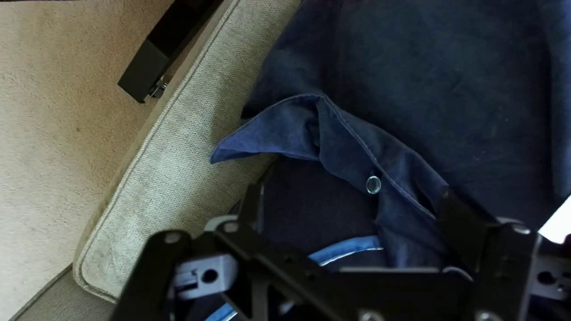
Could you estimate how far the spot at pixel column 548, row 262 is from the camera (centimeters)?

The spot at pixel column 548, row 262 sits about 11.0 centimeters away.

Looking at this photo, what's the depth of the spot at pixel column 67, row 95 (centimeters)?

92.9 centimeters, roughly.

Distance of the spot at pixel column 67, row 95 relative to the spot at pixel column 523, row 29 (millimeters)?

~1055 millimeters

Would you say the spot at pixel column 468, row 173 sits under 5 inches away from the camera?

No.

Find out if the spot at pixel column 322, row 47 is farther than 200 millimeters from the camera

Yes.

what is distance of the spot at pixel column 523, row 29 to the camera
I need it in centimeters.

26.1 centimeters from the camera.

